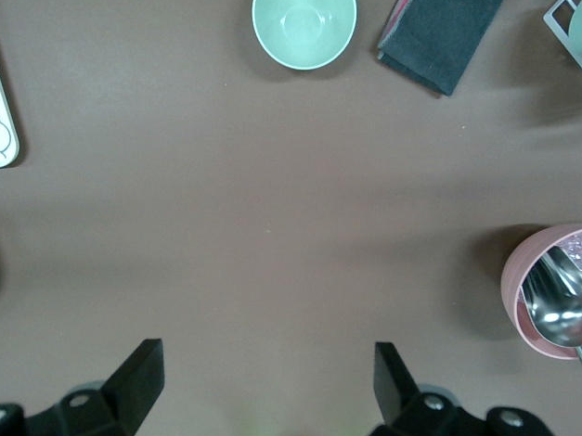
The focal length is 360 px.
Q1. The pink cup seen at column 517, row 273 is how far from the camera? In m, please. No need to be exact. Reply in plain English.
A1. 0.48 m from the camera.

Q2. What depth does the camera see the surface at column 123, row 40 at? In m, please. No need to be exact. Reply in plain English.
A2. That's 0.46 m.

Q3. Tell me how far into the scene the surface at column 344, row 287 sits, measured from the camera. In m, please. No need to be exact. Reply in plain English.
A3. The camera is 0.56 m from the surface at column 344, row 287.

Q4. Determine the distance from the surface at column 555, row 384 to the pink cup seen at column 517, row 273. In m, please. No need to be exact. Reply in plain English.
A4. Just about 0.31 m.

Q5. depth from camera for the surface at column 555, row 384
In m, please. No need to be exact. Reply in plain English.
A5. Close to 0.62 m.

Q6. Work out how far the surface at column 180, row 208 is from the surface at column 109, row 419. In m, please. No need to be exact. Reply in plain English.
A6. Estimated: 0.44 m.

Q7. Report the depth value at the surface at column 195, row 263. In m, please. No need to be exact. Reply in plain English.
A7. Roughly 0.55 m.

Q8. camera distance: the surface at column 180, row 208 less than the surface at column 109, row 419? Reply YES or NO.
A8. NO

